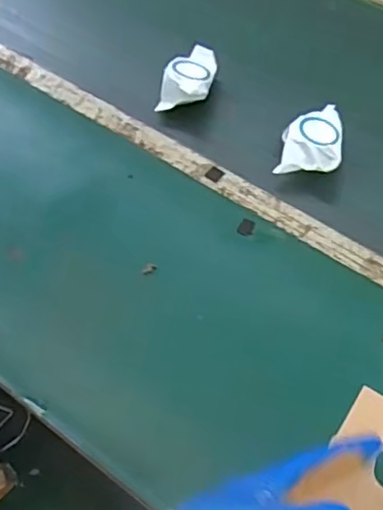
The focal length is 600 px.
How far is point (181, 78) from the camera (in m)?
0.827
